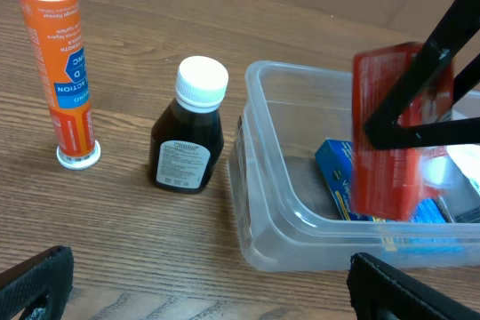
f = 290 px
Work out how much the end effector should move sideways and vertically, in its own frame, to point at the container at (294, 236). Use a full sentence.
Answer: Aligning the claw with the container at (294, 236) in the gripper frame takes 1.7 in to the right and 1.0 in down.
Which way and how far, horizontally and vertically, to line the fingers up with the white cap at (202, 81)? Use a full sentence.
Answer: Aiming the tool tip at the white cap at (202, 81) without moving forward requires 0.1 in to the left and 1.6 in up.
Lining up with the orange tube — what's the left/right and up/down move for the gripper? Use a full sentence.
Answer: You point straight at the orange tube after moving 3.0 in to the left and 2.9 in up.
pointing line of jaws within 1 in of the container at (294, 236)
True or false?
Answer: False
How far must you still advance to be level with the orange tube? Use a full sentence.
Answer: For the fingertips to be even with the orange tube, the arm must advance 3.4 in.
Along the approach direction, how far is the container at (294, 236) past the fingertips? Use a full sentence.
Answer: Along the gripper's pointing direction, the container at (294, 236) lies ahead of the fingertips by 1.7 in.
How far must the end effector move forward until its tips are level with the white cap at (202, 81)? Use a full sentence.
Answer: The gripper's remaining advance to be level with the white cap at (202, 81) is 3.6 in.
